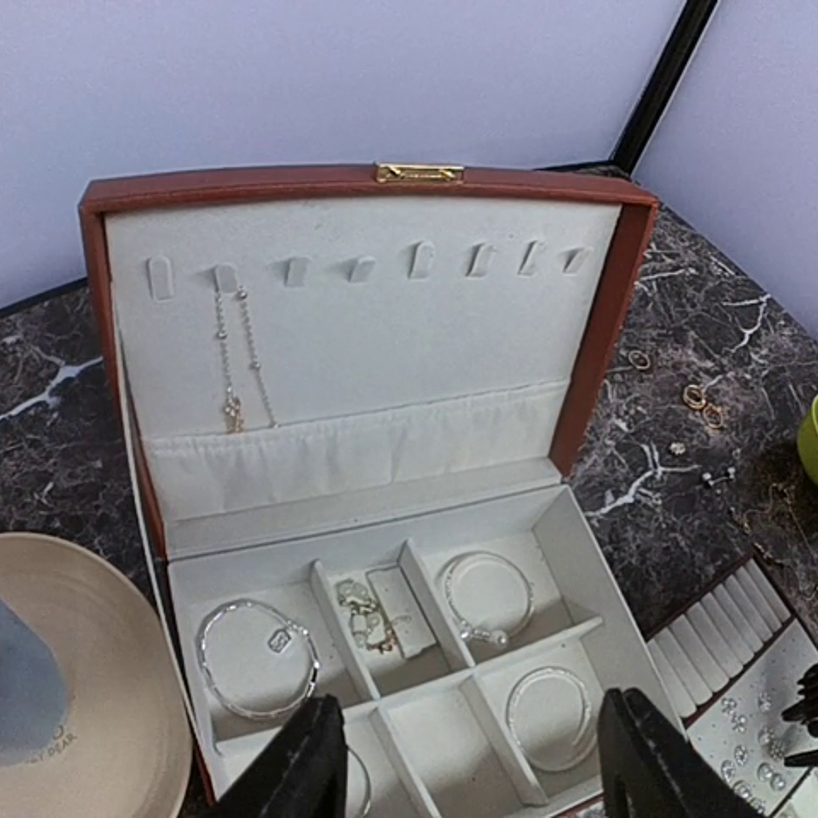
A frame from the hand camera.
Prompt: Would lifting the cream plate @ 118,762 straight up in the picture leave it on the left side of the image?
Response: yes

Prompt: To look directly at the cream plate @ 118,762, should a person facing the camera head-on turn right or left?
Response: right

